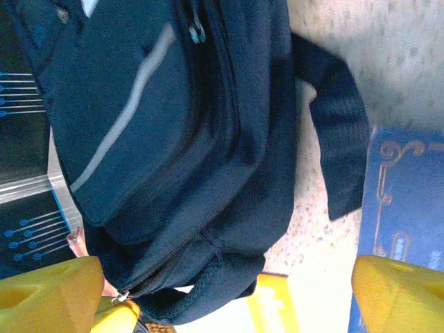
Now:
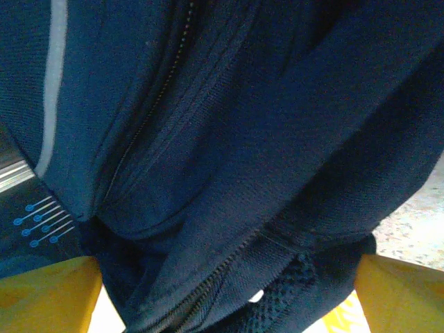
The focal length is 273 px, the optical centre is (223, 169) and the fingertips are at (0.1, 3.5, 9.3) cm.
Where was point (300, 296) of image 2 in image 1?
[215, 273]
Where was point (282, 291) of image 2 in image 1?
[208, 272]
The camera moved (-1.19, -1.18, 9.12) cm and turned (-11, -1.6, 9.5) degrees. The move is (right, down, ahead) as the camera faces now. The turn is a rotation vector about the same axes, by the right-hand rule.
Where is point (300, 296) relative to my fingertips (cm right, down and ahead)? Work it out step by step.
Match in image 1: (215, 273)
Lens distortion: small
Corrected for the turn = (215, 273) rotated by (11, 1.6, -9.5) degrees = (235, 216)
Parallax in y = 216 - 296 = -80 px
Pixels from centre = 216 - 169 = 47 px
Depth = (focal length · move down - pixels from centre · move ahead) / parallax = (273 · (-1.18) - 47 · 9.12) / (-80) = (-322.14 - 428.64) / (-80) = -750.78 / (-80) = 9.4 cm
Right of the camera = (x - centre x) · depth / focal length = (300 - 223) · 9.4 / 273 = 2.7 cm
Down from the camera = (y - centre y) · depth / focal length = (296 - 169) · 9.4 / 273 = 4.4 cm
From the fingertips = (right, down, depth) - fingertips = (2.7, 4.4, 9.4) - (0.1, 3.5, 9.3) = (2.6, 0.9, 0.1) cm
Between the fingers? maybe
